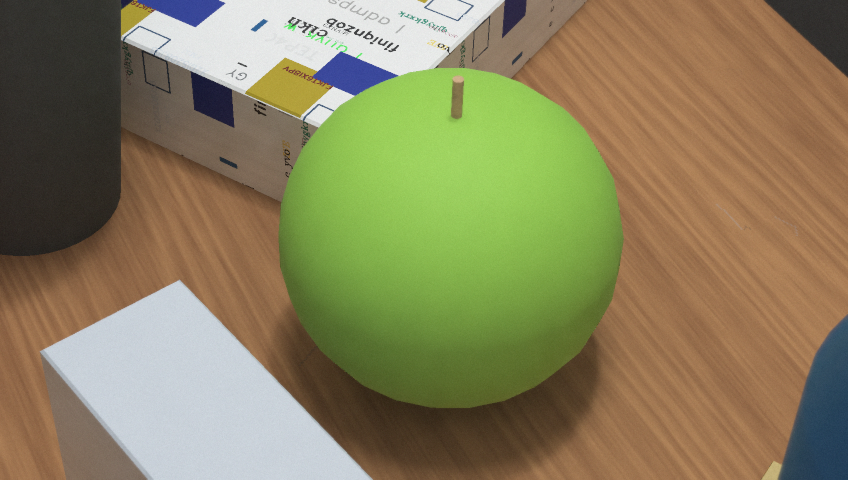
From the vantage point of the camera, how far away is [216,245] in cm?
43.6

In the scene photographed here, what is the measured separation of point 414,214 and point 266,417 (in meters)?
0.054

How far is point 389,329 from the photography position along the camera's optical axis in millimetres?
354

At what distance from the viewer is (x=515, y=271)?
0.349 metres

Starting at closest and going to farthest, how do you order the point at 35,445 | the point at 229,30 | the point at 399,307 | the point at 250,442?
1. the point at 250,442
2. the point at 399,307
3. the point at 35,445
4. the point at 229,30

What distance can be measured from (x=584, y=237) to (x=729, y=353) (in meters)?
0.075

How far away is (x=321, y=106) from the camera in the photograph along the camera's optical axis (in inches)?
16.72

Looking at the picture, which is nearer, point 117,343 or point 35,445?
point 117,343

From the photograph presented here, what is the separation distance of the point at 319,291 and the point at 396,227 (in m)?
0.026

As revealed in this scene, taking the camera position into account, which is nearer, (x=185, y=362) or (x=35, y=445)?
(x=185, y=362)

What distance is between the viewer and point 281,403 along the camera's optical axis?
1.098ft

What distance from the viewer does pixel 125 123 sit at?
46.7cm

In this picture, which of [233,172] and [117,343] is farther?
[233,172]

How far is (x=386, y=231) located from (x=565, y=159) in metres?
0.044

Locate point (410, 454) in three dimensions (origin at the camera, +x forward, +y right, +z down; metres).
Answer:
(0.387, -0.003, 0.051)

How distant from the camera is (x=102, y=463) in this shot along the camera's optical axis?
1.125 ft

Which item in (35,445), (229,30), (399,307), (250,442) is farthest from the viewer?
(229,30)

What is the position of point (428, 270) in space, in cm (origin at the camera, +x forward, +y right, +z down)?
(34.7, 0.1, 0.7)

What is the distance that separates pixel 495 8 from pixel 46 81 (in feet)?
0.439

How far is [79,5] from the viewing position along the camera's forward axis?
380 mm

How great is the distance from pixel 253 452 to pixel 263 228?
0.410 feet

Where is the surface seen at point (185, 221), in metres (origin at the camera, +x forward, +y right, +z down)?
(0.442, -0.065, -0.005)

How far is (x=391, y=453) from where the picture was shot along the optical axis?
1.269ft
